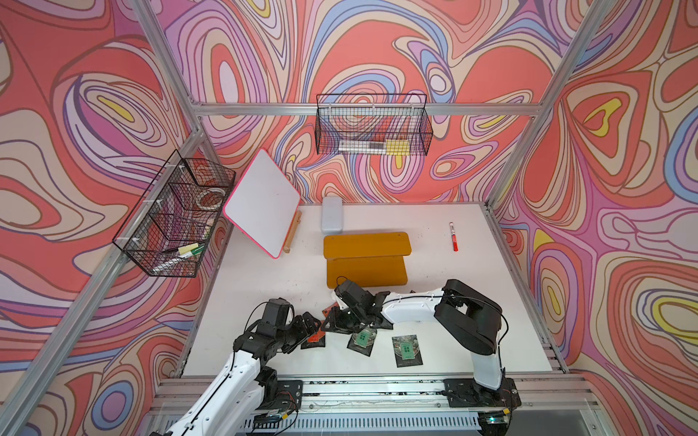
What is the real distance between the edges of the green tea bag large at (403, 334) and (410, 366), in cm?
9.0
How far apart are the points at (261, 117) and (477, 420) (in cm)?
115.4
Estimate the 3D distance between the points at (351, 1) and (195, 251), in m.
0.800
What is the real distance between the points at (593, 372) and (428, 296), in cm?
59.6
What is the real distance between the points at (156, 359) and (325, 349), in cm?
47.9
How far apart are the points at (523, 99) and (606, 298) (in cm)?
66.3
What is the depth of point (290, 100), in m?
0.908
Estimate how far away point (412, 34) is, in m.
0.773
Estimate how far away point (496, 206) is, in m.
1.235
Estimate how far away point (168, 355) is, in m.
0.805
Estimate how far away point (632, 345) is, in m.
0.637
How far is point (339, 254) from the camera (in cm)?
88.8
